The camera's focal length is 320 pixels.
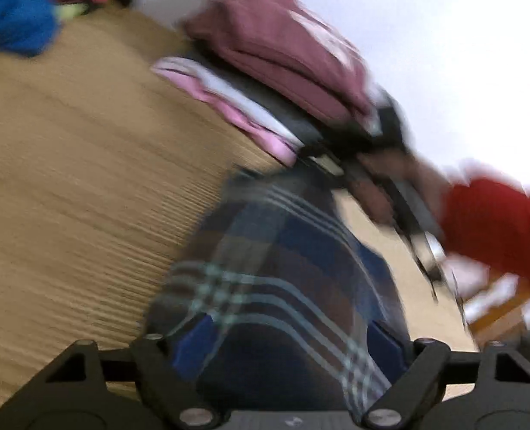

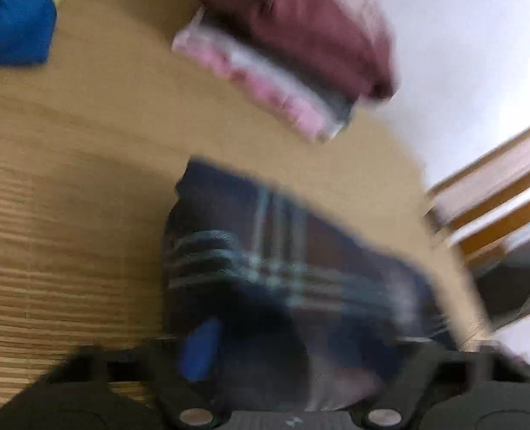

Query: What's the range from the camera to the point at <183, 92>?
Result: About 38.0 centimeters.
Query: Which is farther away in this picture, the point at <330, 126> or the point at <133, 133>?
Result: The point at <330, 126> is further away.
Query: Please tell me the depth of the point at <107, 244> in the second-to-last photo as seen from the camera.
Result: It's roughly 23.5 centimeters from the lens.
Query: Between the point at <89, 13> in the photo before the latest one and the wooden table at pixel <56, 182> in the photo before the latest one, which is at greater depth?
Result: the point at <89, 13> in the photo before the latest one
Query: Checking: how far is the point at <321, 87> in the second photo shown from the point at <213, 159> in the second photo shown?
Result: Around 26.2 centimeters.
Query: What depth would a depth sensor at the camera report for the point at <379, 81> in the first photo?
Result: The camera is 78.8 centimeters from the point at <379, 81> in the first photo.
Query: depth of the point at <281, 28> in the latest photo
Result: About 39.1 centimeters from the camera.
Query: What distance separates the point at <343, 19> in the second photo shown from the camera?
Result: The camera is 42.8 centimeters from the point at <343, 19> in the second photo shown.
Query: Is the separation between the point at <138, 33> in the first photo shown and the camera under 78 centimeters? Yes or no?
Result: Yes.
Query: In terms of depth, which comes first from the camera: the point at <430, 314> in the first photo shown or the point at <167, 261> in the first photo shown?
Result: I'd say the point at <167, 261> in the first photo shown.
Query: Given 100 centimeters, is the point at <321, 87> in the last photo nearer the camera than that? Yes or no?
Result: Yes.
